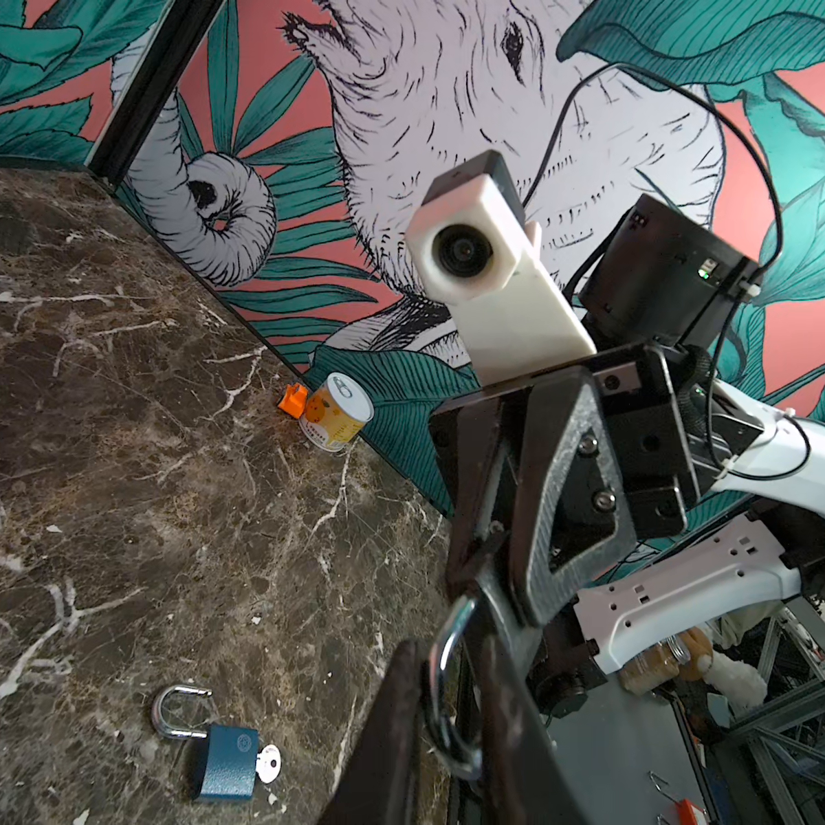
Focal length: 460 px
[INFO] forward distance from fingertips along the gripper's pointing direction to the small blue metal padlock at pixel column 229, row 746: 4.6 inches.
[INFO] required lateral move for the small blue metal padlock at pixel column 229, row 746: Left.
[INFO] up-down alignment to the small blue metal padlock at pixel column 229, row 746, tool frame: 9.4 inches down.
